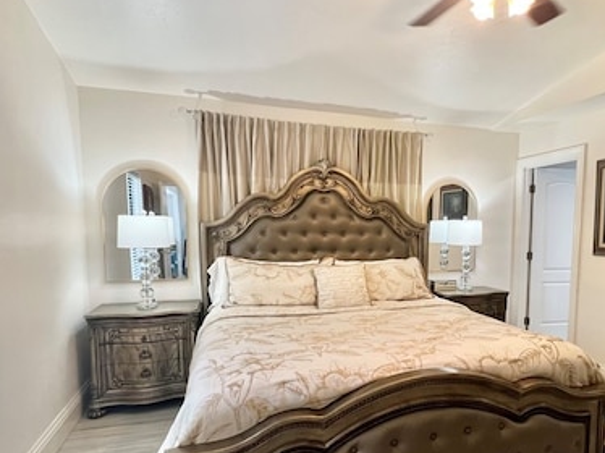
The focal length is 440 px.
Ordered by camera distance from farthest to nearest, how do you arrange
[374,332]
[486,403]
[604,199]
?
[604,199]
[374,332]
[486,403]

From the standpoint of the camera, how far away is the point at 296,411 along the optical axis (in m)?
1.72

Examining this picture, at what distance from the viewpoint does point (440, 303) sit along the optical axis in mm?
3418

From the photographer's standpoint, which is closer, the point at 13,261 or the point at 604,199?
the point at 13,261

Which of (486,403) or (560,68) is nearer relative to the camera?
(486,403)

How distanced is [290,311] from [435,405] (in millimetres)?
1564

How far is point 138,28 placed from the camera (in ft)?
10.4

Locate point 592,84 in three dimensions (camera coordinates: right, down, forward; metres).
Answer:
(2.38, -1.16, 3.32)

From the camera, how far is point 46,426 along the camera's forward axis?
2.82 meters

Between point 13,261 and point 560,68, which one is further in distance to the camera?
point 560,68

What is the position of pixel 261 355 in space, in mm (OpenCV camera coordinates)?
(-175, 612, 2071)

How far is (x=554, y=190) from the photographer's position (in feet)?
15.4

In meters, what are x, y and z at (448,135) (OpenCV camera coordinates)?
(1.59, -0.97, 4.56)

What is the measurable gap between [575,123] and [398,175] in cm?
177

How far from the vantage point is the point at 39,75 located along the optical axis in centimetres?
309

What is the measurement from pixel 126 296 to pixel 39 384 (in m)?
1.27

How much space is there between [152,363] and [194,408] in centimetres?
195

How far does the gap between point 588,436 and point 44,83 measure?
3831 millimetres

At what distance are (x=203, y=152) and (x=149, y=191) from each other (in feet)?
1.83

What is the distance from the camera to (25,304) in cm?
265

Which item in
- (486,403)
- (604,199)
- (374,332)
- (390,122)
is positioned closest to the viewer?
(486,403)

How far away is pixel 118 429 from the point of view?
127 inches

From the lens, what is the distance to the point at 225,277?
3.60 metres
